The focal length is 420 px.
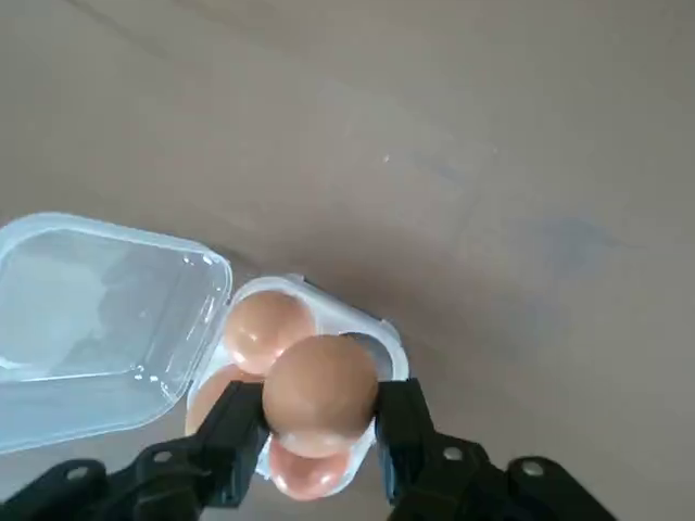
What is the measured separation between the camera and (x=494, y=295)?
0.800 feet

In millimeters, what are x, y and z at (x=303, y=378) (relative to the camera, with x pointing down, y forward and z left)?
(34, 124, 14)

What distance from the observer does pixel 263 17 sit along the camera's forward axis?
0.784 feet

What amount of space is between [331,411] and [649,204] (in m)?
0.216

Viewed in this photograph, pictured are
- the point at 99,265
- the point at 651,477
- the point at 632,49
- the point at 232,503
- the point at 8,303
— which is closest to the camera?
the point at 232,503

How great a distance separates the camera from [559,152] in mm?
232

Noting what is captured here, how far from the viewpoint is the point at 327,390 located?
0.403ft

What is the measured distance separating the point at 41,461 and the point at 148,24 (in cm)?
29.3

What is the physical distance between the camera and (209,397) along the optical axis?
0.216 m

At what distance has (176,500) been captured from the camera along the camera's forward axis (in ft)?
0.277

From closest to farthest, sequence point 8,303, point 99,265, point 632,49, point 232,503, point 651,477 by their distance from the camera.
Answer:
point 232,503 → point 8,303 → point 99,265 → point 632,49 → point 651,477

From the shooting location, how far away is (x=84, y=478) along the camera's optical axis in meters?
0.087

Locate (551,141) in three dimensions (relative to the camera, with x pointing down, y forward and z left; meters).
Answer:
(-0.069, 0.232, -0.111)

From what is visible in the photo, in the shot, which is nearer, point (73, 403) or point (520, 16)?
point (73, 403)

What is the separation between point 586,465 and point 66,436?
280mm

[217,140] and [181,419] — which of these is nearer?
[217,140]

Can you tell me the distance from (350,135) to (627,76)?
15.3cm

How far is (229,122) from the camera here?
9.75 inches

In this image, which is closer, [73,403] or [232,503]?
[232,503]

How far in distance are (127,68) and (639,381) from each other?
0.354 meters

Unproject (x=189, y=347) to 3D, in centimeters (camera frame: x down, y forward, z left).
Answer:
(4.6, 23.1, 8.9)

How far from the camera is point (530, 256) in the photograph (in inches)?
9.43

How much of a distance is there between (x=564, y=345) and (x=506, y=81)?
154mm
